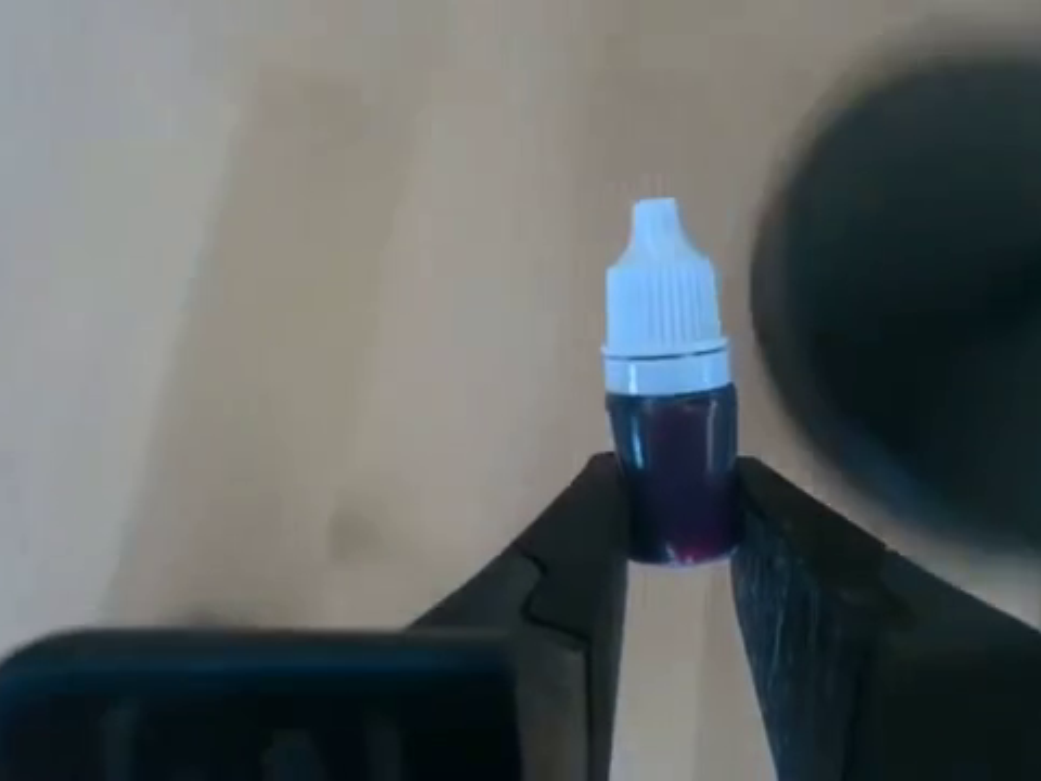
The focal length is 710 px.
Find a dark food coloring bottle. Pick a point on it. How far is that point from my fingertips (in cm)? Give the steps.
Where the fingertips would meet: at (676, 510), depth ≈ 10.9 cm
Dark food coloring bottle: at (671, 402), depth ≈ 9.2 cm
Ahead = object depth − fingertip depth = 9.2 − 10.9 = -1.7 cm
Right of the fingertips ≈ -0.2 cm
Down from the fingertips ≈ -1.7 cm
Straight-line distance = √(ahead² + right² + down²) = √((-1.7)² + (-0.2)² + (-1.7)²) = 2.4 cm
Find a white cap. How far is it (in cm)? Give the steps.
Location: (664, 350)
Edge pixels: (608, 300), (717, 293)
Apparent size = √((717 − 608)² + (300 − 293)²) = 109 px
Real size ≈ 1.5 cm
Distance = focal length × real size / apparent size = 710 × 1.5 / 109 = 9.8 cm
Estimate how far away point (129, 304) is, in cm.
17.8
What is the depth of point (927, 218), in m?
0.184
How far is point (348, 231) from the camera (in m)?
0.191
